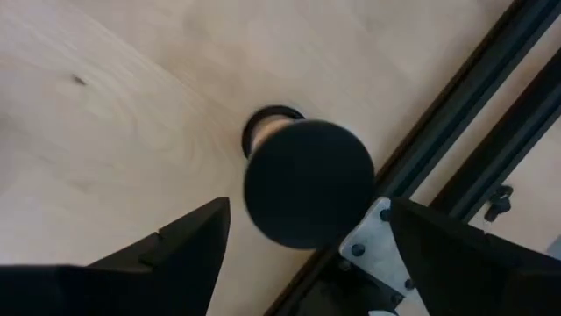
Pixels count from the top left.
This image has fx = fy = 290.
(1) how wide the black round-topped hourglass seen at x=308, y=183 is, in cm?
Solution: Close to 4.5 centimeters.
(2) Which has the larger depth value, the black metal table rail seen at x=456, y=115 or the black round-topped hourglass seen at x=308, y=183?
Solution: The black metal table rail is further away.
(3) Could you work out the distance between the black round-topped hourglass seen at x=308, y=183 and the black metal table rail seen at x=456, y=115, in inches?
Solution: The distance is about 5.6 inches.
